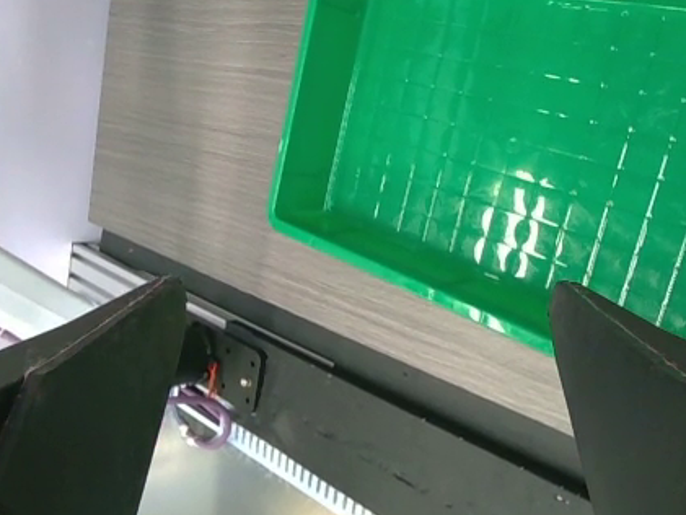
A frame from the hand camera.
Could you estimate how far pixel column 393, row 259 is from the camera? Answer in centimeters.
Approx. 50.5 centimeters.
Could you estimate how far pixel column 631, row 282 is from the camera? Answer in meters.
Approx. 0.420 meters.
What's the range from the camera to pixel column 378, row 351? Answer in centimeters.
Approx. 58.1 centimeters.
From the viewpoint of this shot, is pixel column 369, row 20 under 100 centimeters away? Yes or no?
Yes.
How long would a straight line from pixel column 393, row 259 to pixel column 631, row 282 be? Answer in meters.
Approx. 0.176 meters.
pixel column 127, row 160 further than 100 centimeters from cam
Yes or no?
No.
